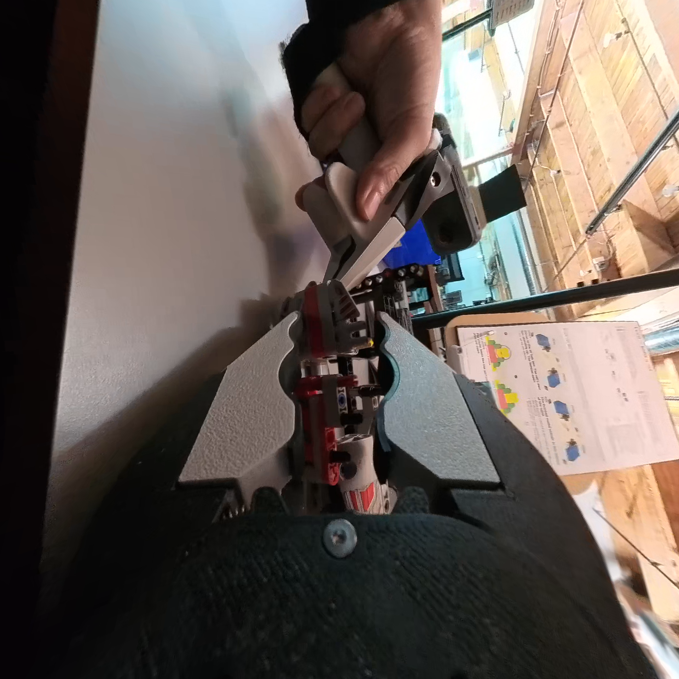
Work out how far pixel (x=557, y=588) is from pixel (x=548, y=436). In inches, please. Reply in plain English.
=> Around 23.9 inches, point to point.
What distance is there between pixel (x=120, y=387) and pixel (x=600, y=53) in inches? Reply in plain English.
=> The distance is about 269.3 inches.
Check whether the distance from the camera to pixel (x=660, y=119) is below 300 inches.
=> yes
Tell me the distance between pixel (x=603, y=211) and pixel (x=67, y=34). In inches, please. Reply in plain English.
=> They're about 218.5 inches apart.
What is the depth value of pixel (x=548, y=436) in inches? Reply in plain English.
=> That's 20.6 inches.
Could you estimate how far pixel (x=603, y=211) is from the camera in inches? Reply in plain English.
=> Approximately 153.2 inches.
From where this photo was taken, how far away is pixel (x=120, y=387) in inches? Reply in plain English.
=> About 3.5 inches from the camera.
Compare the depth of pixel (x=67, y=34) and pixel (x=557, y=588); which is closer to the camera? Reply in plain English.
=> The closer one is pixel (x=557, y=588).
